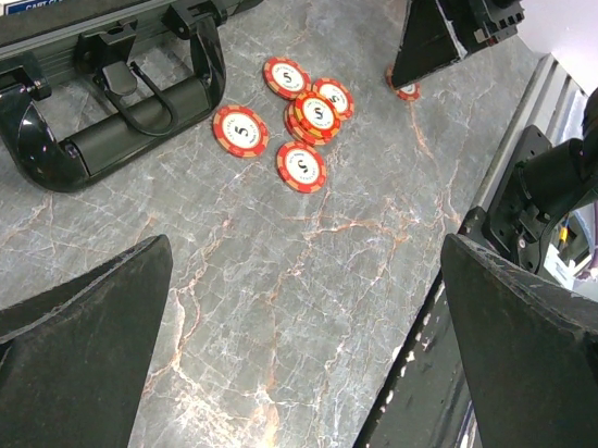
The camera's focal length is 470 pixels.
- Looking at the image, is the red-and-white chip at pixel (238, 126) situated on the gripper's left or right?
- Left
- The gripper needs to line up with the top chip at pixel (286, 77); what side-to-side move does that take?
- Left: 0.6 inches
- Depth reading at the top chip at pixel (286, 77)?
- Approximately 14.1 inches
